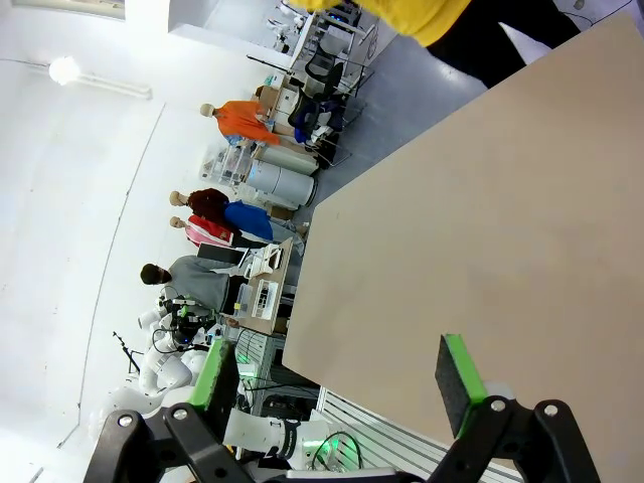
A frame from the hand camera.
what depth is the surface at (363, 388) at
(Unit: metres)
0.70 m

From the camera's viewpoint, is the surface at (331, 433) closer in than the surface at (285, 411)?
yes

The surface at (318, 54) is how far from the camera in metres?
3.86 m

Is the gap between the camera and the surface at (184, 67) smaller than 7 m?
yes

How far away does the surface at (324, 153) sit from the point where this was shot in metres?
4.29 m

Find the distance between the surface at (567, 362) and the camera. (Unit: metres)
0.33 m

